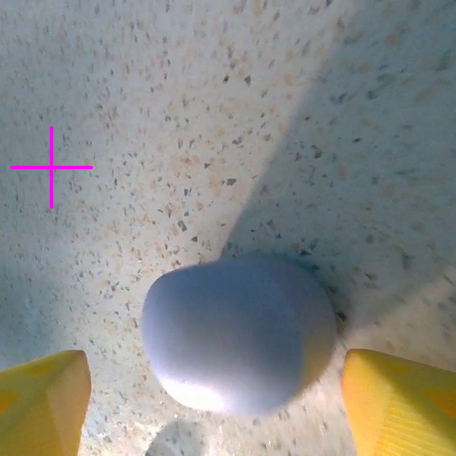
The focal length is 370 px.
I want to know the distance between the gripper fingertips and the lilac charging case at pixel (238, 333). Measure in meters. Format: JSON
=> {"answer_m": 0.012}
